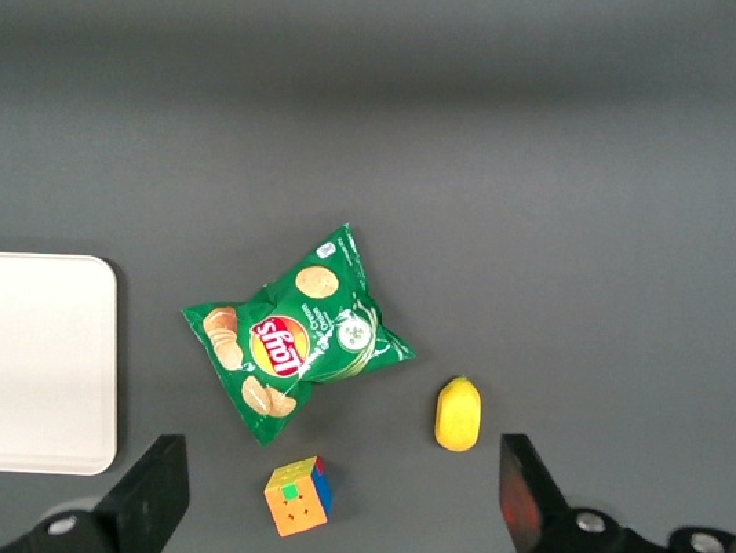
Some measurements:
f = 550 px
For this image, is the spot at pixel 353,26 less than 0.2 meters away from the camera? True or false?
False

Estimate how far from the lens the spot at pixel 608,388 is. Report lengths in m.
0.601

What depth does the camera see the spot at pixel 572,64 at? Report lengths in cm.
56.1

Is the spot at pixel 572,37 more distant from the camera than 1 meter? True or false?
False

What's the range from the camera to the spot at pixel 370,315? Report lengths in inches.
22.2

